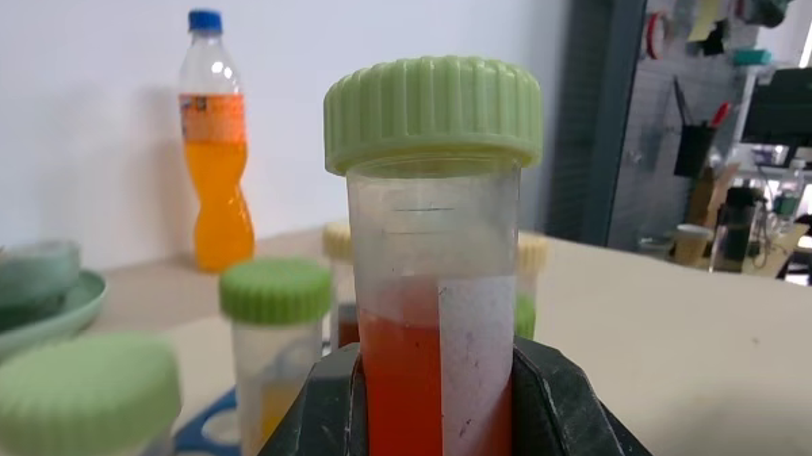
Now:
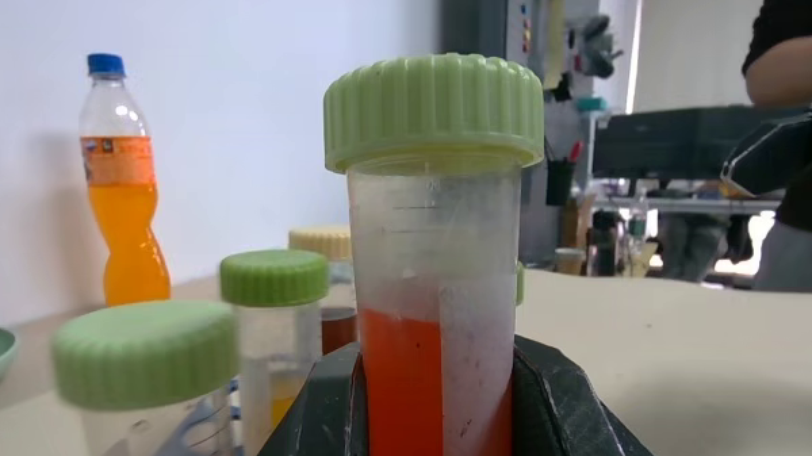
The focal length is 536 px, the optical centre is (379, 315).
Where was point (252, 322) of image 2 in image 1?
[250, 338]
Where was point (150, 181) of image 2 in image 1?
[241, 140]
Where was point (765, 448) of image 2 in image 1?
out of view
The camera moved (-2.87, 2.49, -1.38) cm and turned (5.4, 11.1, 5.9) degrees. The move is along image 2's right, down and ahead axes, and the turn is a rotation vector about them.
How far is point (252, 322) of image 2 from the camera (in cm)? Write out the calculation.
Same point in image 1: (250, 338)
Lens distortion: small
With the camera's turn undone = (250, 338) rotated by (-5.4, -11.1, -5.9) degrees = (138, 412)
Shift in x = 138 − 252 = -114 px
Pixels from centre = 138 − 379 = -241 px
Depth = (focal length × move right − pixels from centre × move ahead) / shift = (536 × (-2.87) − (-241) × (-1.38)) / (-114) = (-1538.32 − 332.58) / (-114) = -1870.9 / (-114) = 16.4 cm
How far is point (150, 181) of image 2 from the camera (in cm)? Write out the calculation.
Same point in image 1: (241, 140)
Lens distortion: small
With the camera's turn undone = (241, 140) rotated by (-5.4, -11.1, -5.9) degrees = (112, 205)
Shift in x = 112 − 150 = -38 px
Pixels from centre = 112 − 379 = -267 px
Depth = (focal length × move right − pixels from centre × move ahead) / shift = (536 × (-2.87) − (-267) × (-1.38)) / (-38) = (-1538.32 − 368.46) / (-38) = -1906.78 / (-38) = 50.2 cm
